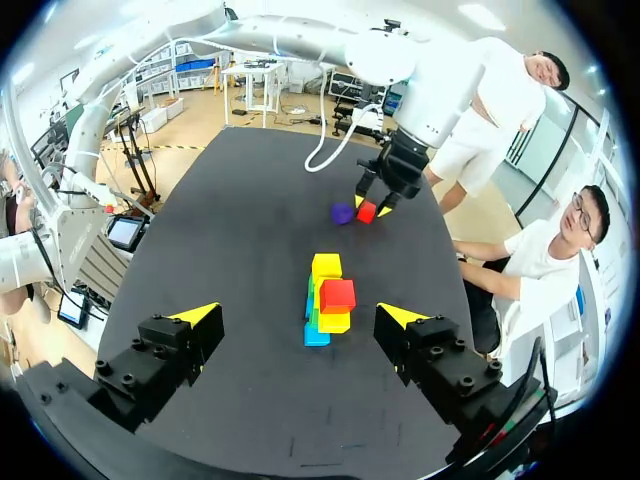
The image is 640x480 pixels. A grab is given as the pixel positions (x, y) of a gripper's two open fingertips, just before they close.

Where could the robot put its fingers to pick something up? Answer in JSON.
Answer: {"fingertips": [[327, 203], [350, 230]]}

